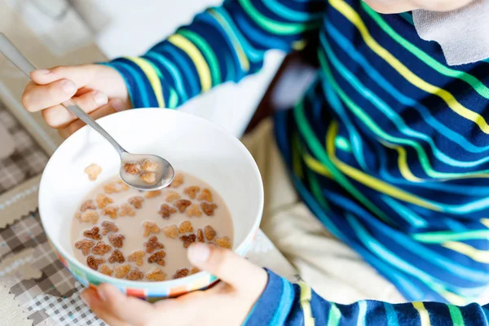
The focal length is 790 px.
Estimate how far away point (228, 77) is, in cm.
74.9
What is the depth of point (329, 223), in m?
0.73
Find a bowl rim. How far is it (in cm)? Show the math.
Position in the image: (164, 282)
Edge pixels: (41, 223), (260, 178)
Apparent size = √((260 - 41)² + (223 - 178)²) = 224 px
Actual size ≈ 14.0 cm
Depth = focal length × actual size / apparent size = 790 × 14.0 / 224 = 49.4 cm
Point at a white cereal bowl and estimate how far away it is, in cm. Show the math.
Position in the image: (165, 143)
Edge pixels: (39, 198), (257, 169)
Apparent size = √((257 - 39)² + (198 - 169)²) = 220 px
Actual size ≈ 16.2 cm
Depth = focal length × actual size / apparent size = 790 × 16.2 / 220 = 58.2 cm
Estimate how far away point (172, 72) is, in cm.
69.8
